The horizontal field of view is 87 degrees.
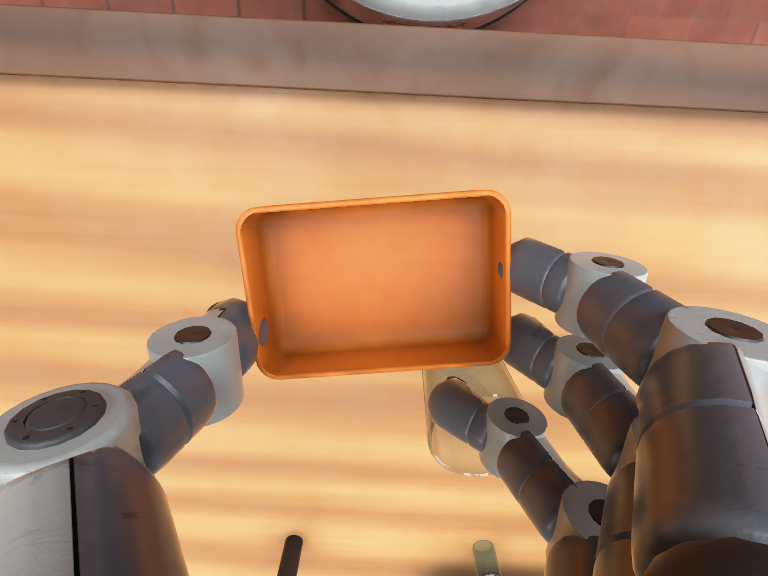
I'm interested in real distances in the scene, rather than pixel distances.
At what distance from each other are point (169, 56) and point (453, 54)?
141 millimetres

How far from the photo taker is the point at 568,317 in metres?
0.12

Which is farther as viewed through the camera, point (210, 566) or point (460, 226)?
point (210, 566)

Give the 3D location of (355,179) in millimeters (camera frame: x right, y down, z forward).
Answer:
(-17, -63, 237)

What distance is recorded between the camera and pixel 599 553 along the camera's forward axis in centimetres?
8.0

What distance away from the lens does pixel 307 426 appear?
0.31 meters

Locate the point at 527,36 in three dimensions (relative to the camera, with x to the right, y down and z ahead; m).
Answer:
(0.070, -0.122, 0.197)

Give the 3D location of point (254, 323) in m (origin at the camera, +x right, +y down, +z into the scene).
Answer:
(-0.046, 0.013, 0.143)

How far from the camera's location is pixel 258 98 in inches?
8.65

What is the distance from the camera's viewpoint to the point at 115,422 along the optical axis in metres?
0.09

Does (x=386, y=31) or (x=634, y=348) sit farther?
(x=386, y=31)

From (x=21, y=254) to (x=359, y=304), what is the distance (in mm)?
239

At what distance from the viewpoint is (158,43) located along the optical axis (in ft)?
0.65

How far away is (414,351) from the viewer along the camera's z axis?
16.0cm

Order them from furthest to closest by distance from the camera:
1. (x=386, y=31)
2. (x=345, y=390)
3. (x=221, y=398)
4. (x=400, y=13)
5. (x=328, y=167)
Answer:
(x=400, y=13)
(x=345, y=390)
(x=328, y=167)
(x=386, y=31)
(x=221, y=398)

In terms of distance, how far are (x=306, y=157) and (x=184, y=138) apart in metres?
0.07

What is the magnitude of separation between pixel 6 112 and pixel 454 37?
0.24 metres

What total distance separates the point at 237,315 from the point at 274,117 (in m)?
0.13

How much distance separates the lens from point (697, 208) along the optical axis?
0.798ft

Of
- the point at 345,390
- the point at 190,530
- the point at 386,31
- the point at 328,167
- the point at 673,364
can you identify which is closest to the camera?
the point at 673,364

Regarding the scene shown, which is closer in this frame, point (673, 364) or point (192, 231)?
point (673, 364)

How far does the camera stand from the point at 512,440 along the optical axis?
0.453 ft
